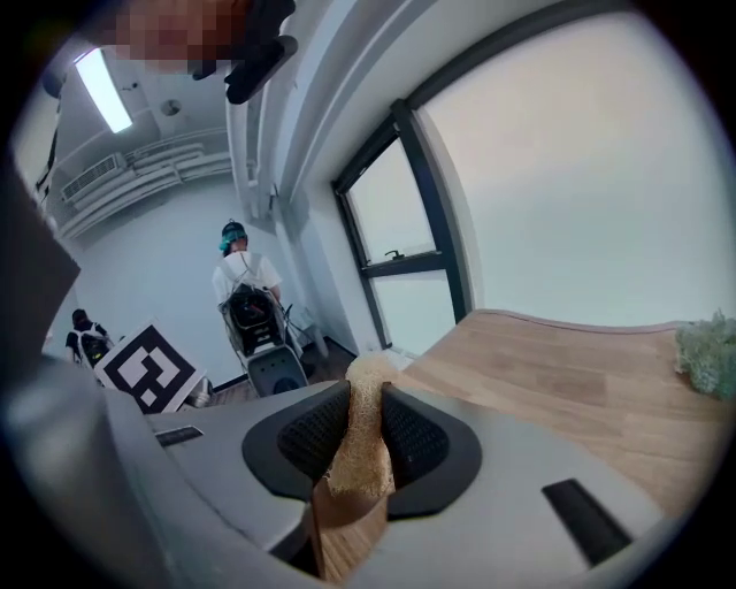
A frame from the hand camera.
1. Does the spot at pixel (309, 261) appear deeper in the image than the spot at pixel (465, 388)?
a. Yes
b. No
a
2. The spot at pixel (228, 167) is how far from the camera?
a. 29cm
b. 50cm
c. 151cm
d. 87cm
c
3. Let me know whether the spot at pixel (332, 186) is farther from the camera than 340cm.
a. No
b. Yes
a
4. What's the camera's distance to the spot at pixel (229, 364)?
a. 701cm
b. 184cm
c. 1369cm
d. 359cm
b
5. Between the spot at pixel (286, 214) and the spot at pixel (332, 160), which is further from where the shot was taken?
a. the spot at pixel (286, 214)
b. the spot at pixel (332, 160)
a
